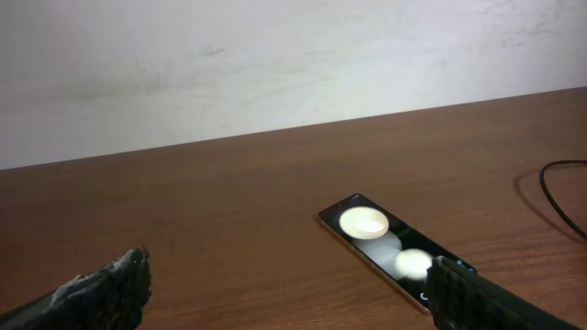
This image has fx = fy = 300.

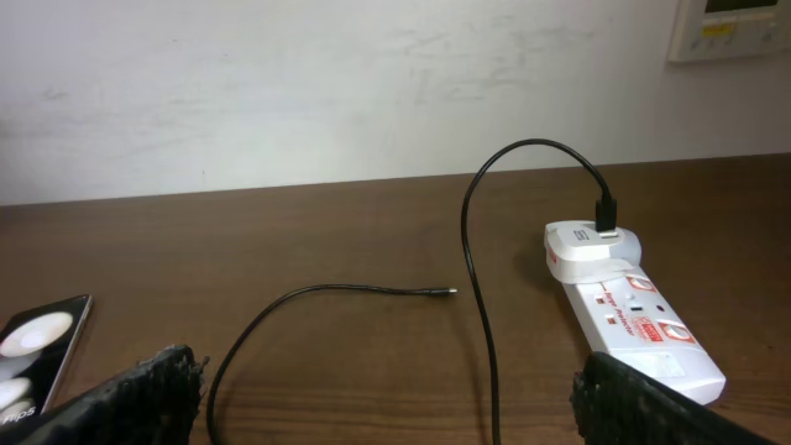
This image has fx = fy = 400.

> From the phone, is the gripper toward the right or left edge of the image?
right
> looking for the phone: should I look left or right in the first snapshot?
right
